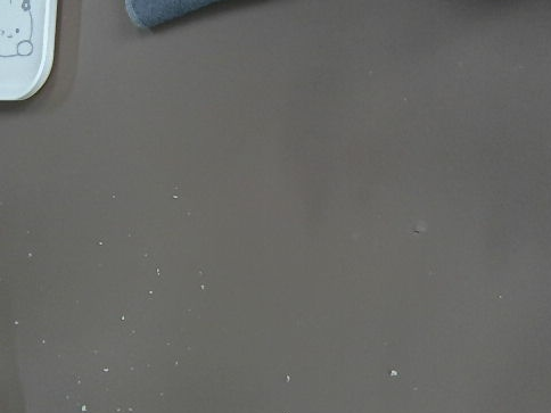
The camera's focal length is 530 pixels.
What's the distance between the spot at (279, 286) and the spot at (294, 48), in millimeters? 139 mm
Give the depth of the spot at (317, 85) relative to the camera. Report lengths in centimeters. 29.5 cm
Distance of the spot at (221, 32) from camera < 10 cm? No
